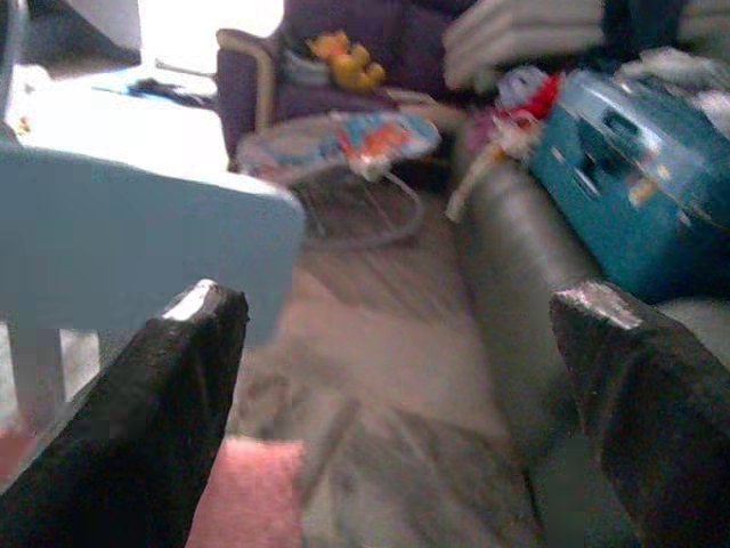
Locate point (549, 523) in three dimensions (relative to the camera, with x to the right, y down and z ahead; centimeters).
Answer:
(32.7, 45.1, 81.1)

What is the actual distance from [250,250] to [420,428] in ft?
2.299

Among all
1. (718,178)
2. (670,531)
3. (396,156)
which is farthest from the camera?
(396,156)

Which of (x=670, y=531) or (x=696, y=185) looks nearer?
(x=670, y=531)

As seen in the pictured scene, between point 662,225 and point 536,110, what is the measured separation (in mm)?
745

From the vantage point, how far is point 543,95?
1.326m

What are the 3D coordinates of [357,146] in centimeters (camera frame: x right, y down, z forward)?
(-2.3, -40.9, 155.8)

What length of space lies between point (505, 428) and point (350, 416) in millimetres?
356

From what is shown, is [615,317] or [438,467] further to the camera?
[438,467]

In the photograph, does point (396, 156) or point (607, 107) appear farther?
point (396, 156)

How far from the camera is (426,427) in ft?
3.308

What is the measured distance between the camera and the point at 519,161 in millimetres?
1234

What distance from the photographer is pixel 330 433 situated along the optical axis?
0.954 meters

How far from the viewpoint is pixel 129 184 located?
422mm

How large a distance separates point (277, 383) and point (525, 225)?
64.4 centimetres

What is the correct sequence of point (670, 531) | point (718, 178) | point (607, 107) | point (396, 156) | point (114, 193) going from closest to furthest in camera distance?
1. point (670, 531)
2. point (114, 193)
3. point (718, 178)
4. point (607, 107)
5. point (396, 156)

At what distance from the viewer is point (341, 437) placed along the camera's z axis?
3.124 ft

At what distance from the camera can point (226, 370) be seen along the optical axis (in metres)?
0.090

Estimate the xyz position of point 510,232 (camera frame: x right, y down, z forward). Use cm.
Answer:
(32.9, -8.1, 103.9)

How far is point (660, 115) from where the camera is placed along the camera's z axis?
0.791 m

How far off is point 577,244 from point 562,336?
86.9cm

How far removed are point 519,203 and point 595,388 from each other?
105.4 centimetres

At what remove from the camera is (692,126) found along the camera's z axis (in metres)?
0.731
